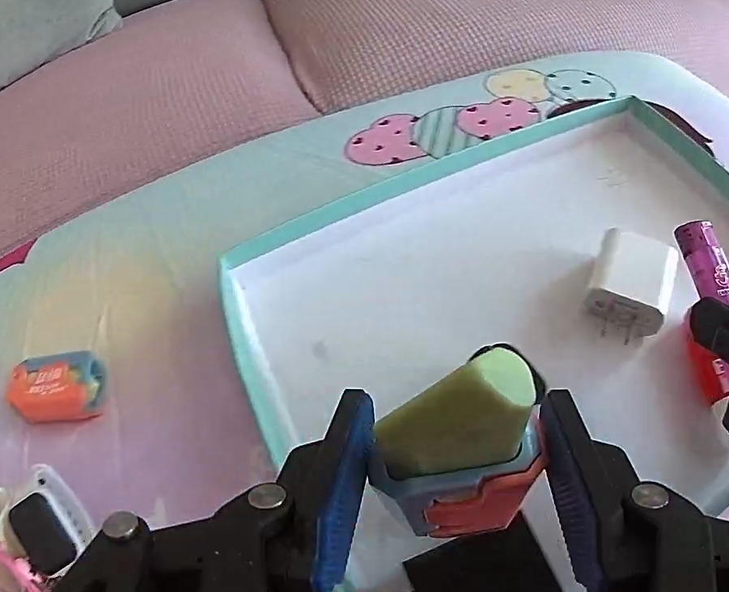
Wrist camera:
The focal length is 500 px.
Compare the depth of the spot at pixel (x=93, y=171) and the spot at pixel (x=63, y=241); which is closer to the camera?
The spot at pixel (x=63, y=241).
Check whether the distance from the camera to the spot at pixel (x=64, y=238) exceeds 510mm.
No.
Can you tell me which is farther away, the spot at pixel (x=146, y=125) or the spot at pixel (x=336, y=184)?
The spot at pixel (x=146, y=125).
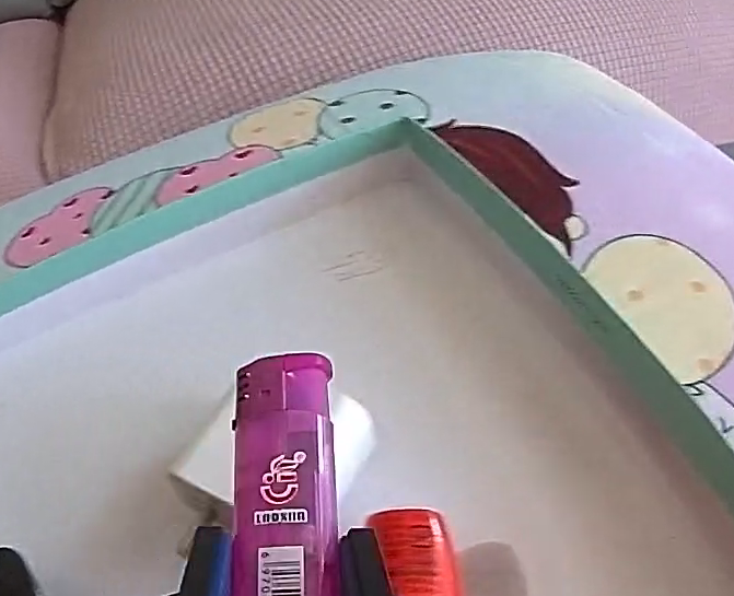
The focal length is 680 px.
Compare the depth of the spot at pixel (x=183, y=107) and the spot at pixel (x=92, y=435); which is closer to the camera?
The spot at pixel (x=92, y=435).
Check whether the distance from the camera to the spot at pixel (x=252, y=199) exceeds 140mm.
Yes.
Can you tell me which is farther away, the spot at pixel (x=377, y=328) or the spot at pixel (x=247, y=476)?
The spot at pixel (x=377, y=328).
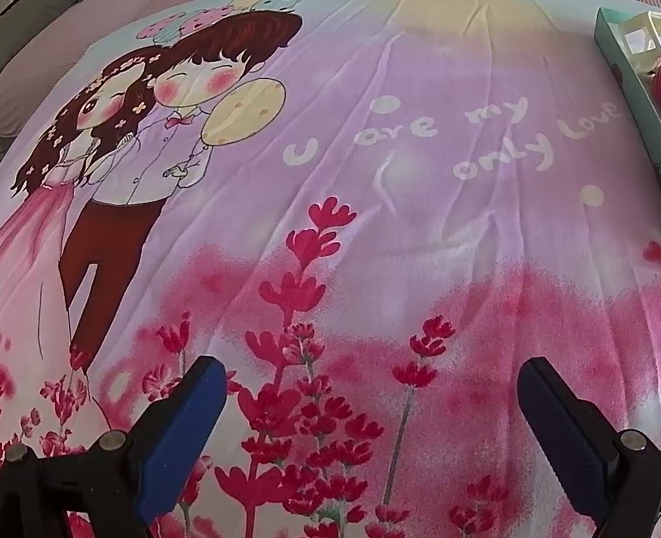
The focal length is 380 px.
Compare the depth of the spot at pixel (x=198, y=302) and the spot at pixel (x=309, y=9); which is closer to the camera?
The spot at pixel (x=198, y=302).
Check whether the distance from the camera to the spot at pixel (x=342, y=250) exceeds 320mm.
No.
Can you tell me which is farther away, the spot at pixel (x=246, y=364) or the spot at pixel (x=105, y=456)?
The spot at pixel (x=246, y=364).
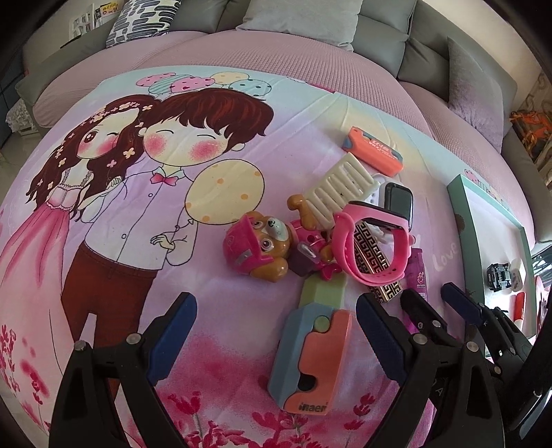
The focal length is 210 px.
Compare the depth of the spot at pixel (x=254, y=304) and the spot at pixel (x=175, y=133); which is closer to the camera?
The spot at pixel (x=254, y=304).
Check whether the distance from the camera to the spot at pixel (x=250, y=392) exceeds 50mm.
Yes.
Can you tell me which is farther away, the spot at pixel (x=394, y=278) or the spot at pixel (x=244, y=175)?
The spot at pixel (x=244, y=175).
